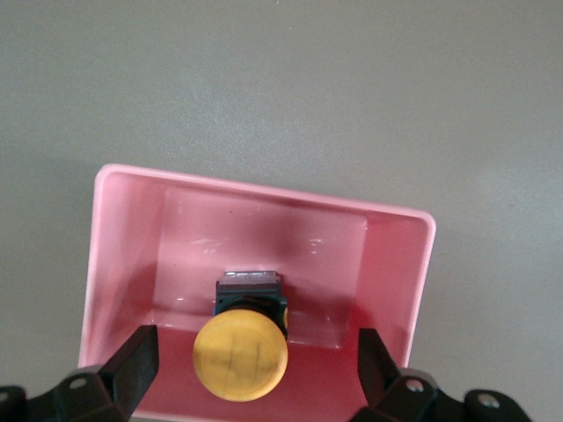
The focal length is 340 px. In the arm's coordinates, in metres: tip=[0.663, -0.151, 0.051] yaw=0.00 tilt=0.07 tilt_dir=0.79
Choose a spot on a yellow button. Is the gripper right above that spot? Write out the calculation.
Yellow button: pixel (240, 357)
Where the gripper would land: (261, 336)
Offset right in the picture ≈ -0.008 m
Offset up in the picture ≈ 0.003 m
Picture right, in the arm's axes = (cos(yaw), sin(yaw)) = (cos(0.00), sin(0.00)) = (1.000, 0.000)
Picture up, in the arm's axes = (-sin(yaw), cos(yaw)) = (0.000, 1.000)
Move = offset right × picture right + offset up × picture up = -0.008 × (1.000, 0.000) + 0.003 × (0.000, 1.000) = (-0.008, 0.003) m
Target = tip + move = (0.663, -0.151) + (-0.008, 0.003) = (0.655, -0.148) m
Length of the move = √((-0.008)² + 0.003²) = 0.009 m
Lined up (within 0.02 m)? 0.009 < 0.02, so yes
